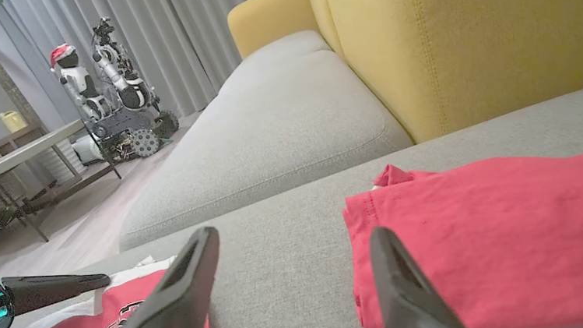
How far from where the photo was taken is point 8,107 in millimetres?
3122

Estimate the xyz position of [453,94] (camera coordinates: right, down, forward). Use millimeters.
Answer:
(222, -94, 540)

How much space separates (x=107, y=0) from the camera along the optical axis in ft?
11.449

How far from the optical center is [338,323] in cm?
23.1

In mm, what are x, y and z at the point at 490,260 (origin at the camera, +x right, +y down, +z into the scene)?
(102, 49, 192)

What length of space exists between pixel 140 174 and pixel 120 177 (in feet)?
0.831

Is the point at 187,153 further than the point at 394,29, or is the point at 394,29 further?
the point at 187,153

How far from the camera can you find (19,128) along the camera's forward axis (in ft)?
9.221

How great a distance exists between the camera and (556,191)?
20.7 cm

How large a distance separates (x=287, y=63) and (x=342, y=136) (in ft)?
2.940

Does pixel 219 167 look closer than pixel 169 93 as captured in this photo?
Yes

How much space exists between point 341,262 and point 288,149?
402 mm

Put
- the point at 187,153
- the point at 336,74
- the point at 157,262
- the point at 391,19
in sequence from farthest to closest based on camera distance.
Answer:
the point at 336,74
the point at 187,153
the point at 391,19
the point at 157,262

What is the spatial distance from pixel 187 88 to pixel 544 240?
12.456ft

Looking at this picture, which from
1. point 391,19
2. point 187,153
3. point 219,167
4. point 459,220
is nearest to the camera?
point 459,220

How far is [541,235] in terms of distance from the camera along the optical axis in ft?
0.628

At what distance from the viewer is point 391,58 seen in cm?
65.1

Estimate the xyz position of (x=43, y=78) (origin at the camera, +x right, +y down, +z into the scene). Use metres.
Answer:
(-2.334, -0.805, 3.691)

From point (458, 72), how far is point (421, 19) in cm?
8.4

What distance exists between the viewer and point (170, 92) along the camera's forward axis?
12.300 ft

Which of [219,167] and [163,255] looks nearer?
[163,255]

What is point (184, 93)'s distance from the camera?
3.757 metres

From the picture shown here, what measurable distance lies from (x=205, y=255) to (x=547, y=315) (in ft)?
0.523
